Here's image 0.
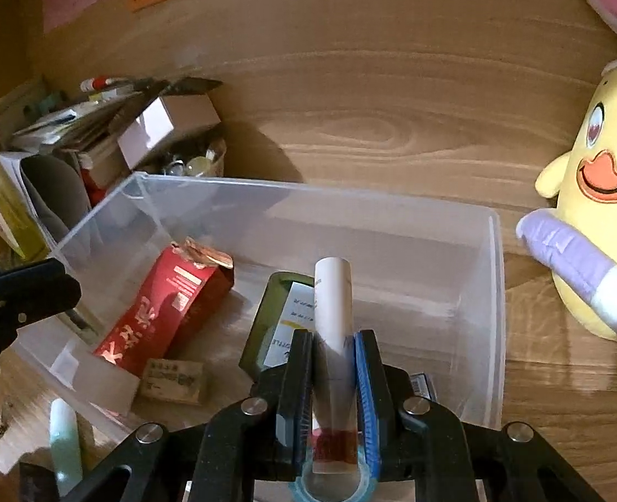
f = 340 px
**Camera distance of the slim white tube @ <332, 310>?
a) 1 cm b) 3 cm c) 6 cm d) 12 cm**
d

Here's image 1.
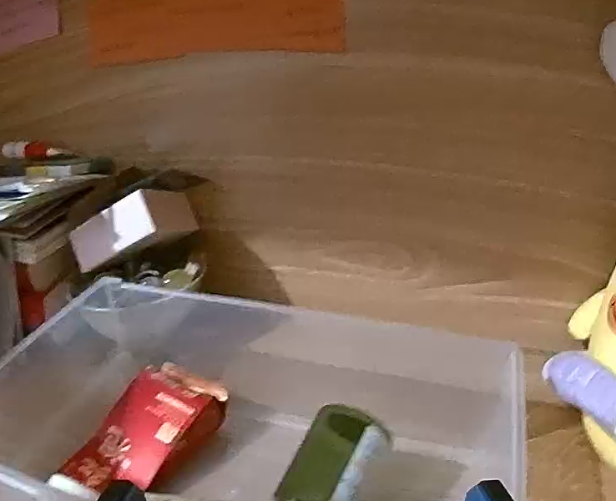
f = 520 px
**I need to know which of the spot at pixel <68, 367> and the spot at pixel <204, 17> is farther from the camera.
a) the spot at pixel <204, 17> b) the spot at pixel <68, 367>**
a

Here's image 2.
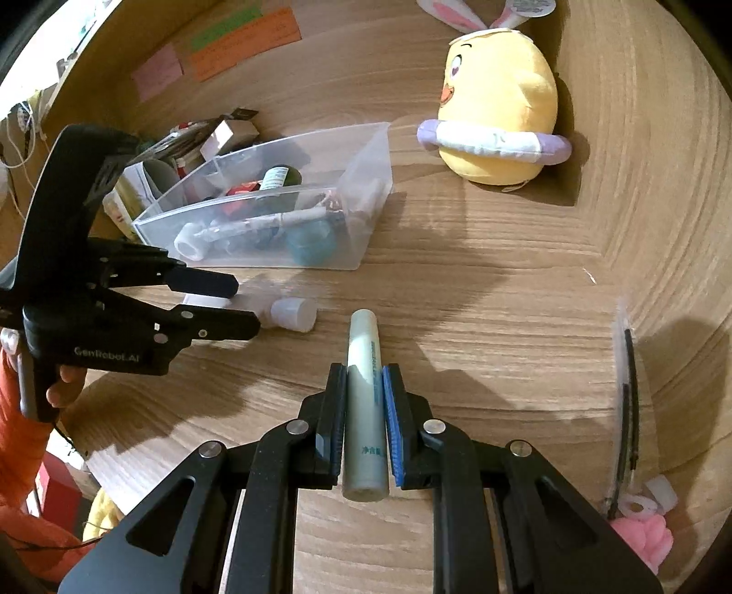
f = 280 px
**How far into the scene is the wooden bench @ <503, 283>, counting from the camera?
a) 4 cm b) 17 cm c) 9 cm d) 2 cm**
b

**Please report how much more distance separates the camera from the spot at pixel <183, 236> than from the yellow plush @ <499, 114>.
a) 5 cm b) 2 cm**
a

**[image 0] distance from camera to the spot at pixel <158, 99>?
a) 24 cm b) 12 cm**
a

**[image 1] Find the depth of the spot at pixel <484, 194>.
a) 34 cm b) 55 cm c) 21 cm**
a

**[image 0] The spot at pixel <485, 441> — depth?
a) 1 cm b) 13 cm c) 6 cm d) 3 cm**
c

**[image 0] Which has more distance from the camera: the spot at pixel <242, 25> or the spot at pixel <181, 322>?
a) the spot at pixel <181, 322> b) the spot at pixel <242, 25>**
b

